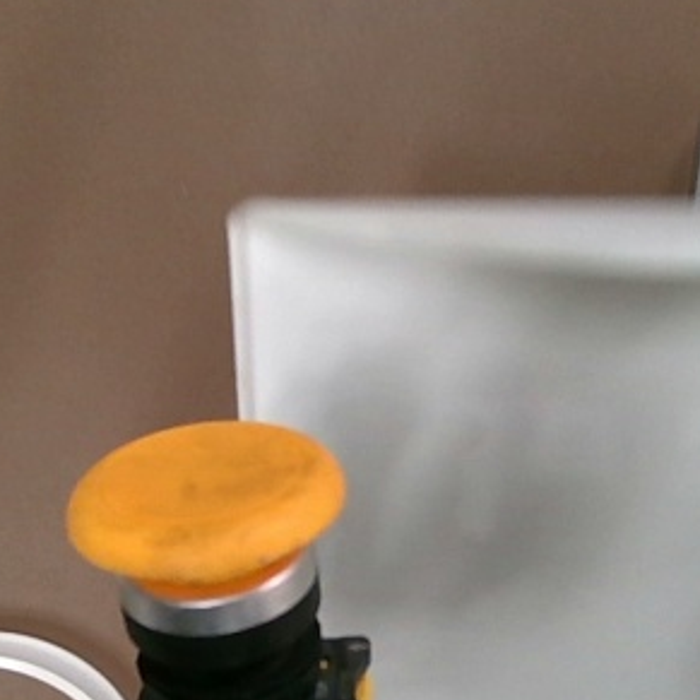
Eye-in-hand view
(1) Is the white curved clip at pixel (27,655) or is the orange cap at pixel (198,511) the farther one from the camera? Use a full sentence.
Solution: In this photo, of the white curved clip at pixel (27,655) and the orange cap at pixel (198,511), the more distant one is the white curved clip.
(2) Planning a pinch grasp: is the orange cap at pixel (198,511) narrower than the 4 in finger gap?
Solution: Yes.
